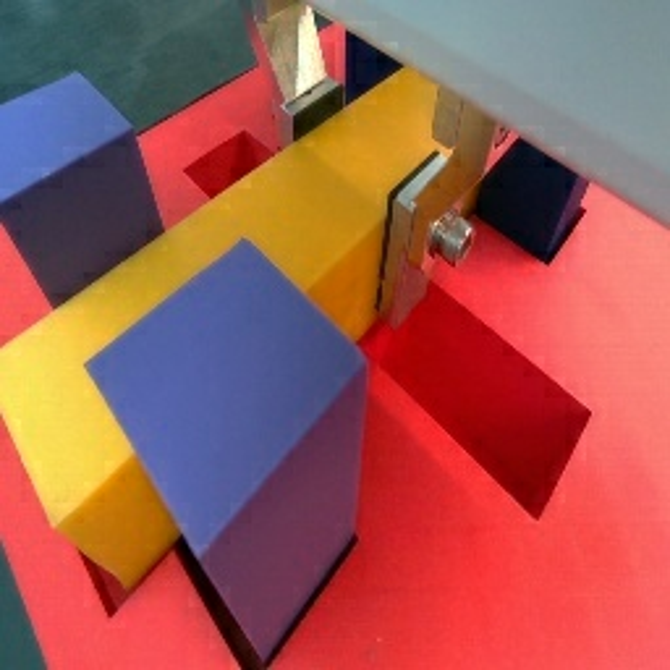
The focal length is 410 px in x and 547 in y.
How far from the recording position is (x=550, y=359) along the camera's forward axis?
12.6cm

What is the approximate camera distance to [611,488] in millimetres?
107

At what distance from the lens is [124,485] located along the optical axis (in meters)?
0.078

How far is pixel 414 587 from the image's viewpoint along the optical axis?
96 mm

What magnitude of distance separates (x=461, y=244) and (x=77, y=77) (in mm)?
104

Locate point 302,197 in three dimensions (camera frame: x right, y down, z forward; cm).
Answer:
(-0.7, -2.9, 11.5)

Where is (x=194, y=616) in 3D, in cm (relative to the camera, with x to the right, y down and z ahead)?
(-3.0, 4.7, 9.2)

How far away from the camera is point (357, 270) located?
0.374 ft

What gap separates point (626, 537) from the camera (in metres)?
0.101

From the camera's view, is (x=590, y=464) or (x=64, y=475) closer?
(x=64, y=475)

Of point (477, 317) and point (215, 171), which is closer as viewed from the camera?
point (477, 317)

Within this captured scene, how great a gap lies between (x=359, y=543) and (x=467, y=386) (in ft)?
0.235

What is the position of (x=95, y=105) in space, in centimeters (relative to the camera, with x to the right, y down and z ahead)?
(-5.5, -4.1, 9.6)

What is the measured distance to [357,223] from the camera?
110mm

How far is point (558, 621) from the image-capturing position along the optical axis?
3.62 inches

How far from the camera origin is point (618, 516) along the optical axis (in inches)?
4.06

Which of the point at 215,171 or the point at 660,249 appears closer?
the point at 660,249

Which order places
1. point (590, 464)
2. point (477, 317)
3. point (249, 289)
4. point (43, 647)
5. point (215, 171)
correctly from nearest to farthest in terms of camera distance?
point (249, 289), point (43, 647), point (590, 464), point (477, 317), point (215, 171)

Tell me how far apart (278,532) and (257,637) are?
2.7cm

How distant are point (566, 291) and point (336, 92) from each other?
0.093 metres

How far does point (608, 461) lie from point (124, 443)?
0.394 ft

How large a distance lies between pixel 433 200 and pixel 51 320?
0.311 ft

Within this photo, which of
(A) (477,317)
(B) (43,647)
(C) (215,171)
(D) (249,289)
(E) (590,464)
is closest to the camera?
(D) (249,289)
